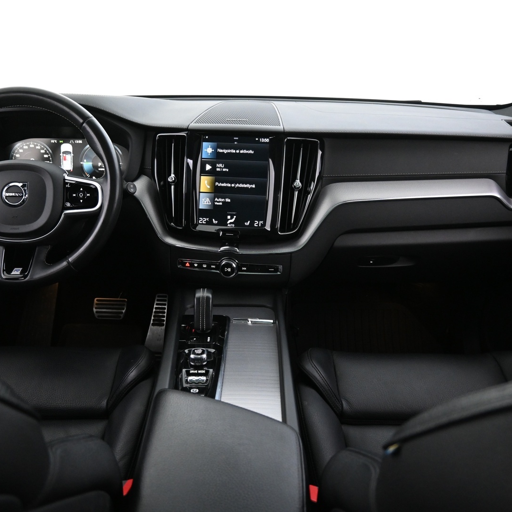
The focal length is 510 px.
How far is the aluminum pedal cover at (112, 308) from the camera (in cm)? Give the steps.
Edge pixels: (93, 308), (126, 309)
Actual size ≈ 9.3 cm
Size in the image = √((126 - 93)² + (309 - 308)²) = 33 px
Distance = focal length · actual size / size in the image = 510 · 9.3 / 33 = 143.7 cm
